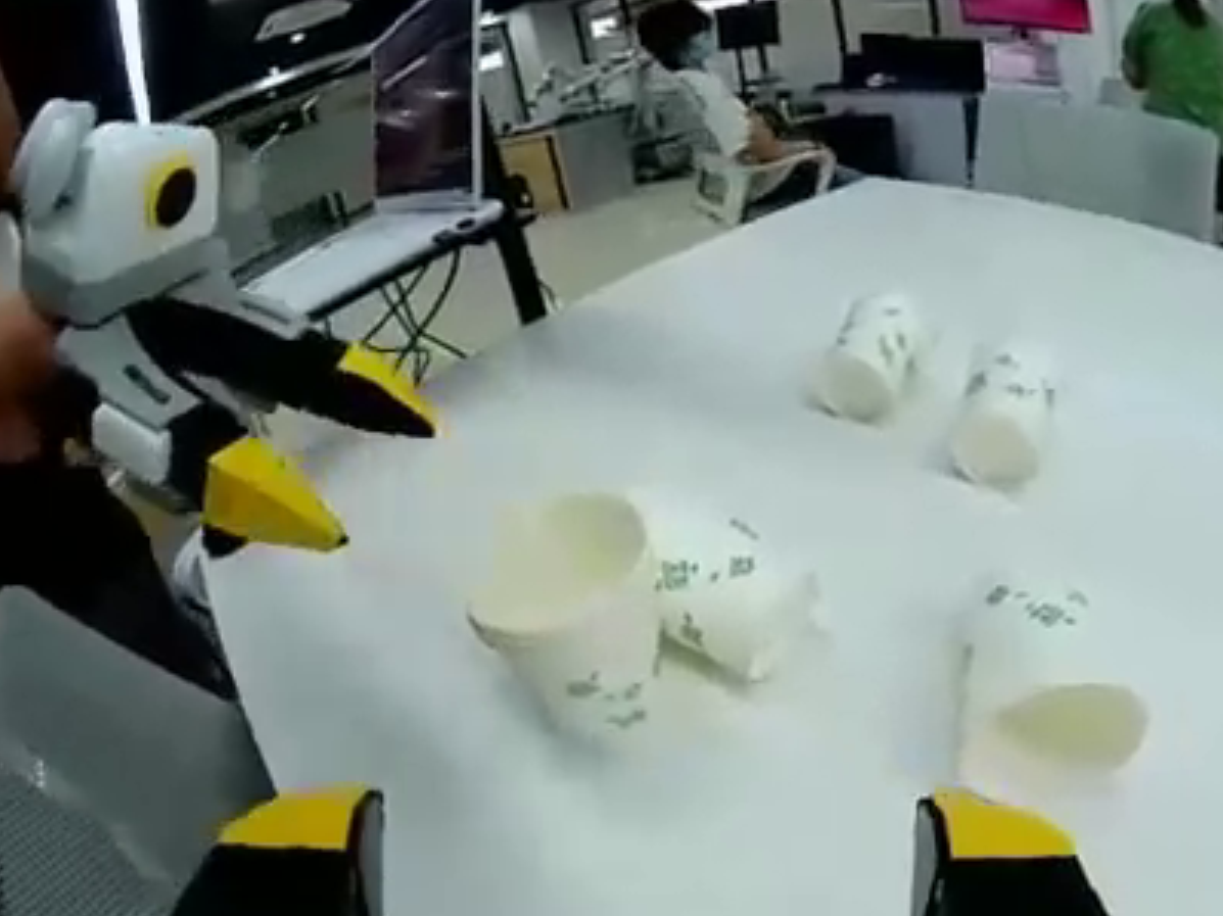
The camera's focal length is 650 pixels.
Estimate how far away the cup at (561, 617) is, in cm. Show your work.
Physical size ≈ 6.8 cm
Opposite edges: (470, 617), (657, 617)
Size in pixels = 657 - 470 = 187 px
Depth = focal length × physical size / size in pixels = 650 × 6.8 / 187 = 23.6 cm
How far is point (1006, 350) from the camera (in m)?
0.351
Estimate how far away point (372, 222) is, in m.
0.709
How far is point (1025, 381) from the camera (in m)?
0.332
